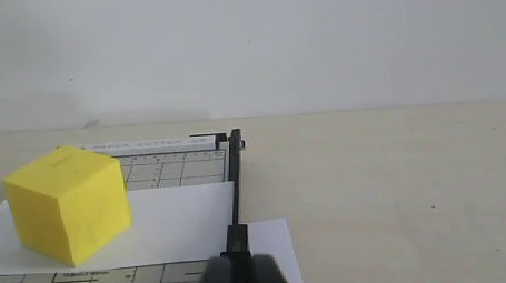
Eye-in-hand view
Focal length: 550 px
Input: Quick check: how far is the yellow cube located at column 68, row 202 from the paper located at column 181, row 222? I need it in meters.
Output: About 0.096 m.
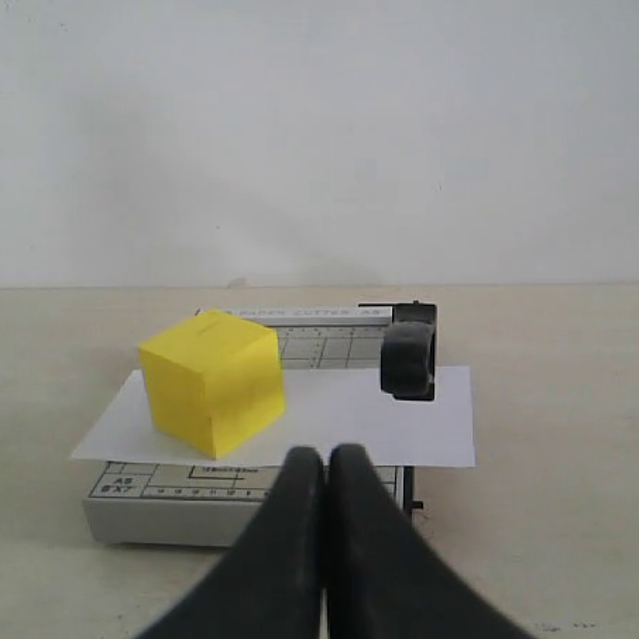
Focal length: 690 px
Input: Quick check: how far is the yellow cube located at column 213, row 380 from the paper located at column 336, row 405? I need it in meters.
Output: About 0.096 m.
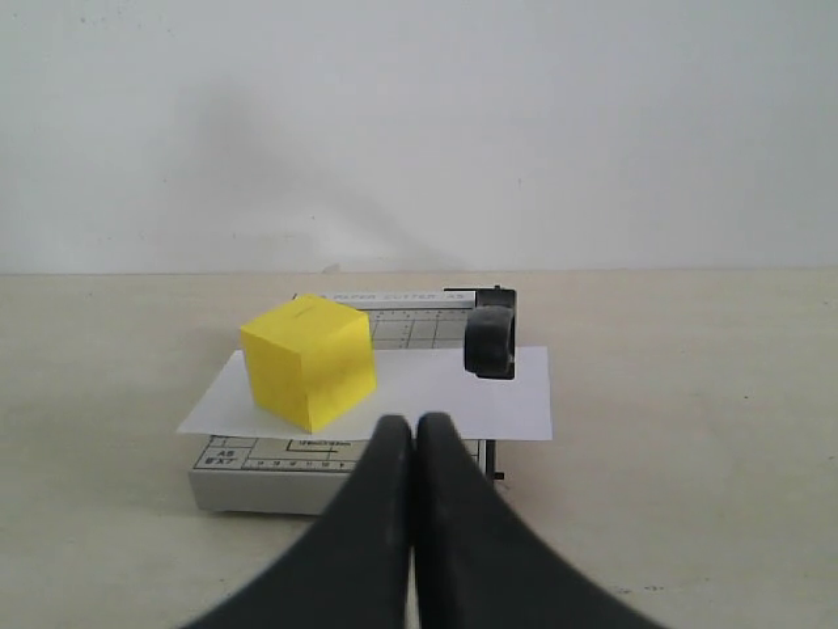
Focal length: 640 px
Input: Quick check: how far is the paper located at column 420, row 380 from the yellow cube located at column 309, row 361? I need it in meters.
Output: About 0.096 m.
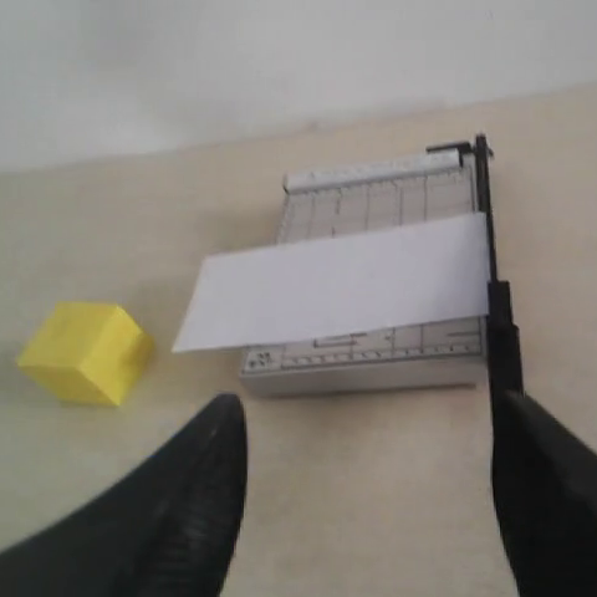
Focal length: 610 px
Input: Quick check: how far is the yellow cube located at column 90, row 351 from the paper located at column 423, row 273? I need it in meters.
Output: About 0.255 m.
